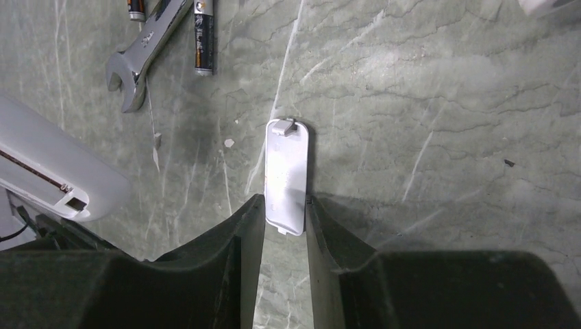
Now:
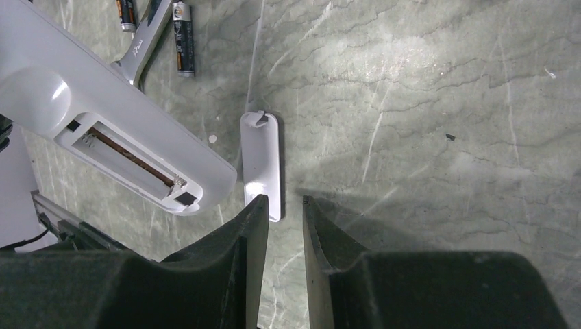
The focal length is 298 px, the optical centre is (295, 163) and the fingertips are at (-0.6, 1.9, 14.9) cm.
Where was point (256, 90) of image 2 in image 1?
[285, 96]
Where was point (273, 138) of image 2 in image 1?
[301, 147]
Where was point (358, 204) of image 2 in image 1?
[395, 223]
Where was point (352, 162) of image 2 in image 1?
[392, 180]
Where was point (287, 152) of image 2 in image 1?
[317, 164]
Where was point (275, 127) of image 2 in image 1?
[305, 137]
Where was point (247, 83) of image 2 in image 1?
[275, 87]
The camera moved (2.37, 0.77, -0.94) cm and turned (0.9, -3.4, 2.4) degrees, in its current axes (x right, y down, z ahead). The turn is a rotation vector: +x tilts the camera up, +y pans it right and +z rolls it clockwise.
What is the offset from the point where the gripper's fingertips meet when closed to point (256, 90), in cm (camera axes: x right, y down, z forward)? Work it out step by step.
Same point in image 1: (285, 96)
Lens distortion: small
With the camera's turn undone = (285, 96) rotated by (-0.9, 3.4, -2.4) degrees = (300, 101)
Disparity in x = 300 - 256 = 44 px
Pixels from centre = 300 - 295 = 5 px
Depth = (focal length * move right - pixels from centre * move ahead) / disparity = (298 * 2.37 - 5 * (-0.94)) / 44 = (706.26 - (-4.7)) / 44 = 710.96 / 44 = 16.2 cm
Right of the camera = (x - centre x) * depth / focal length = (256 - 295) * 16.2 / 298 = -2.1 cm
Down from the camera = (y - centre y) * depth / focal length = (90 - 163) * 16.2 / 298 = -4.0 cm
From the fingertips = (right, down, depth) - fingertips = (-2.1, -4.0, 16.2) - (-0.6, 1.9, 14.9) = (-1.5, -5.9, 1.3) cm
Between the fingers? no
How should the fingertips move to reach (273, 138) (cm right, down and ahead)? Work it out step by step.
Same point in image 1: (301, 147)
Lens distortion: small
With the camera's turn undone = (301, 147) rotated by (-0.9, 3.4, -2.4) degrees = (318, 151)
Disparity in x = 318 - 273 = 45 px
Pixels from centre = 318 - 295 = 23 px
Depth = (focal length * move right - pixels from centre * move ahead) / disparity = (298 * 2.37 - 23 * (-0.94)) / 45 = (706.26 - (-21.62)) / 45 = 727.88 / 45 = 16.2 cm
Right of the camera = (x - centre x) * depth / focal length = (273 - 295) * 16.2 / 298 = -1.2 cm
Down from the camera = (y - centre y) * depth / focal length = (138 - 163) * 16.2 / 298 = -1.4 cm
From the fingertips = (right, down, depth) - fingertips = (-1.2, -1.4, 16.2) - (-0.6, 1.9, 14.9) = (-0.6, -3.3, 1.3) cm
Between the fingers? no
